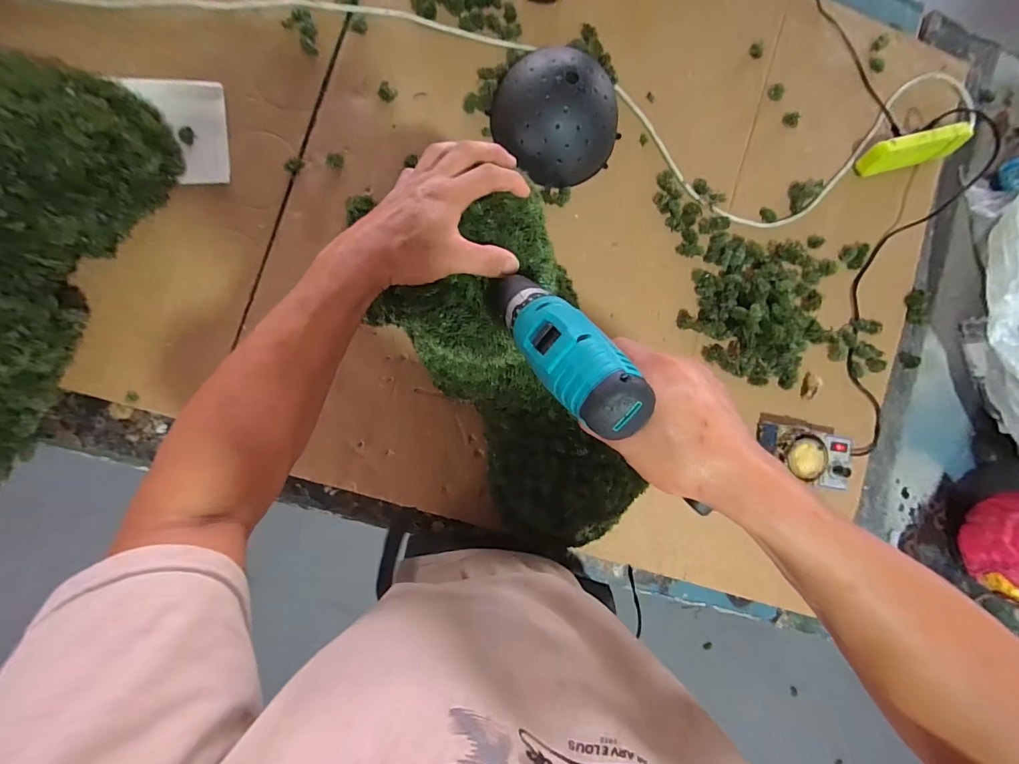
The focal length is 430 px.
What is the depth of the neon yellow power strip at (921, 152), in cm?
78.8
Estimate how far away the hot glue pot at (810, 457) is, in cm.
73.5
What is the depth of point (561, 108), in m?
0.614
